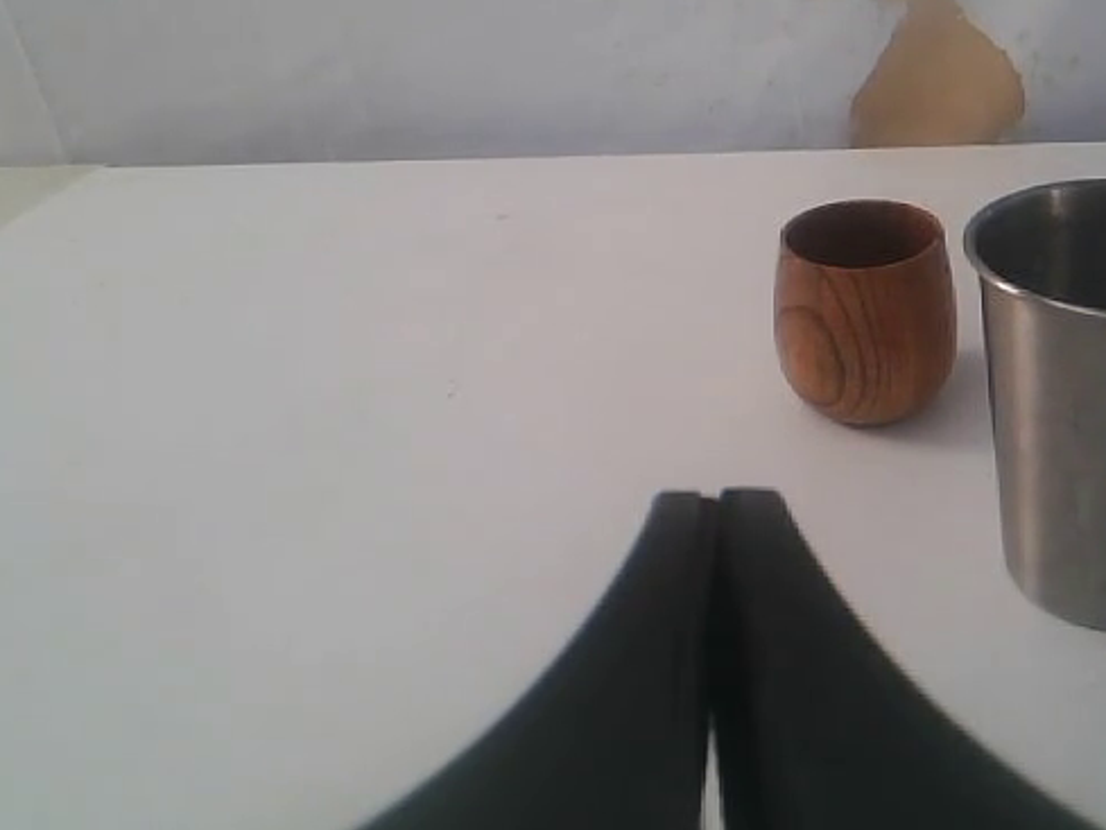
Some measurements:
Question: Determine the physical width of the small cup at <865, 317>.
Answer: That'd be about 71 millimetres.

